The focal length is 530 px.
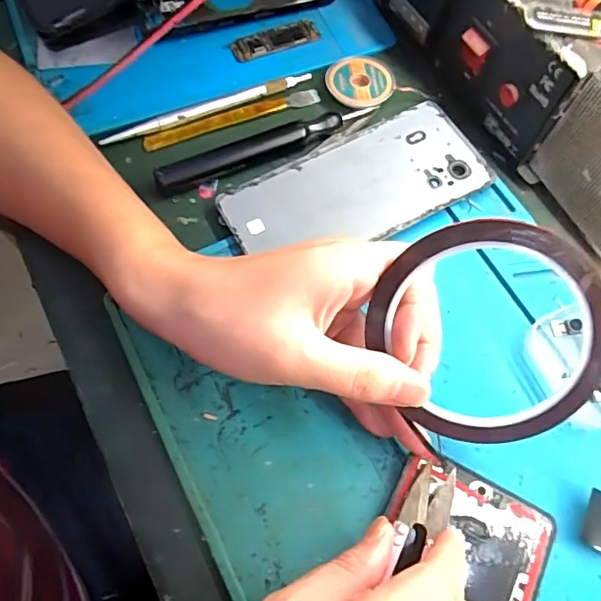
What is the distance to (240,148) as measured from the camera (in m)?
0.329

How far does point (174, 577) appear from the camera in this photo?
248 millimetres

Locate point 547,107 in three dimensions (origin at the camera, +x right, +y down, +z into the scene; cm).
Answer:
(13.7, -10.7, 29.5)

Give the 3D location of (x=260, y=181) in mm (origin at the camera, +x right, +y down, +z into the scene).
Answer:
(-24, -73, 328)

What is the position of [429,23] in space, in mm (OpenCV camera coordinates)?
(82, -176, 338)

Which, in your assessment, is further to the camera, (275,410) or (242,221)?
(242,221)

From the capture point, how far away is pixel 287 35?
1.248 feet

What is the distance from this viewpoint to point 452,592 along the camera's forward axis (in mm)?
197

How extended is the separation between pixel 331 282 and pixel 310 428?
92 millimetres

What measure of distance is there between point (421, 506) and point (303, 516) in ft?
0.184

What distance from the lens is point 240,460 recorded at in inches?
10.55

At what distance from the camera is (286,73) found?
368mm

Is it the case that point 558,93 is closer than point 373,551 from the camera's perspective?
No

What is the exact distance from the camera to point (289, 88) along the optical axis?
0.365 meters

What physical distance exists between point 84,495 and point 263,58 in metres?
0.385

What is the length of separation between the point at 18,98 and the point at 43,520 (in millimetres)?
326

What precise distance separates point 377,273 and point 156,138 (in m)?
0.198

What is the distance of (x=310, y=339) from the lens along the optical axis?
0.725 feet

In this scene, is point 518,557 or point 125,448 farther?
point 125,448

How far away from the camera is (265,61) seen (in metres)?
0.372

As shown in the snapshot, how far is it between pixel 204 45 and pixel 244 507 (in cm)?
30.7

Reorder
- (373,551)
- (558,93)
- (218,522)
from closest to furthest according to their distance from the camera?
(373,551) < (218,522) < (558,93)

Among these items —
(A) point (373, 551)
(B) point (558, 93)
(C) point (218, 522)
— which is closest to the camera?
(A) point (373, 551)
